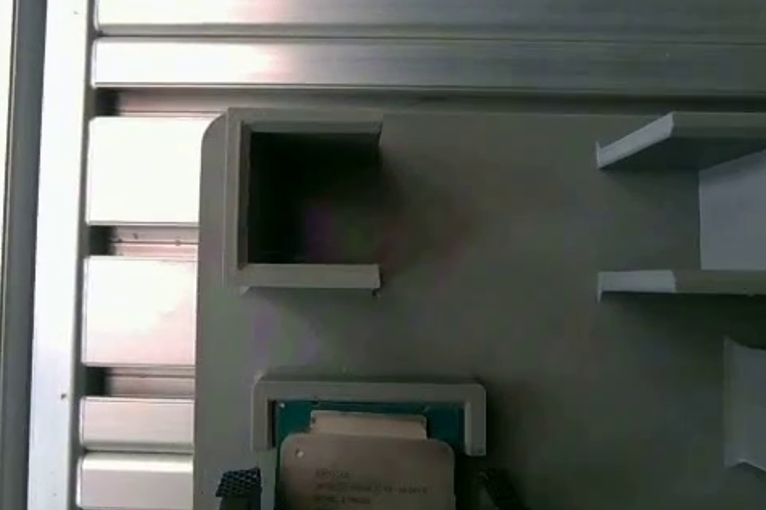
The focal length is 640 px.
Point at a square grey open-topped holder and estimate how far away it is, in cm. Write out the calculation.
Location: (758, 163)
Opposite edges: (713, 114), (714, 293)
Size in pixels = √((714 - 713)² + (293 - 114)²) = 179 px
Real size ≈ 3.8 cm
Depth = focal length × real size / size in pixels = 640 × 3.8 / 179 = 13.6 cm
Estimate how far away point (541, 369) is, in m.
0.17
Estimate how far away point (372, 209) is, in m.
0.17
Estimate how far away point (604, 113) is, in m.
0.18
